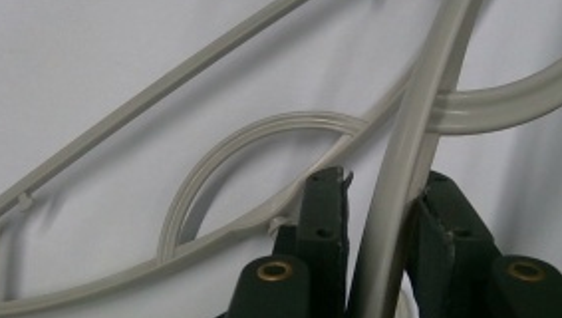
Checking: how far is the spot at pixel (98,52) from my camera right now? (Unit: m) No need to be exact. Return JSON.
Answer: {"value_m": 0.30}
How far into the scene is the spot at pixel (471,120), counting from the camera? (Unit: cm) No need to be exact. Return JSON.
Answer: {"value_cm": 9}
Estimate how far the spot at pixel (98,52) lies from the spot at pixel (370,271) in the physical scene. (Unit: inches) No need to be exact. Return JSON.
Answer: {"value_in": 11}
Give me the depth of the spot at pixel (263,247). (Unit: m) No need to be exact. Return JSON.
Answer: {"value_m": 0.21}
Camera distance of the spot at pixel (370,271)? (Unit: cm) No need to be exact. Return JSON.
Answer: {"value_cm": 8}
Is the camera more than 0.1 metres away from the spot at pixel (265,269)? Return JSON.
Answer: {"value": false}
